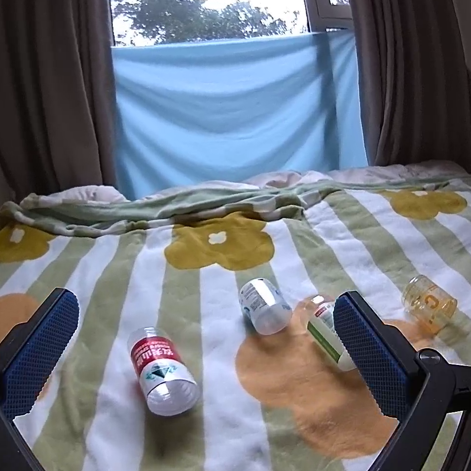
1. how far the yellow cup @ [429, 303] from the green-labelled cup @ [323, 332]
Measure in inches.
Just about 6.6 in.
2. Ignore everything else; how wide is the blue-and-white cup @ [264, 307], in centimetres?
Looks like 5.8 cm.
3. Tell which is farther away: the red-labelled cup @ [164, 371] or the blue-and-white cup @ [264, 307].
My answer is the blue-and-white cup.
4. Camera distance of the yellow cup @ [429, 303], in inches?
About 13.1 in.
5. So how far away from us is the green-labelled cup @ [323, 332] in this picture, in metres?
Estimated at 0.349 m.
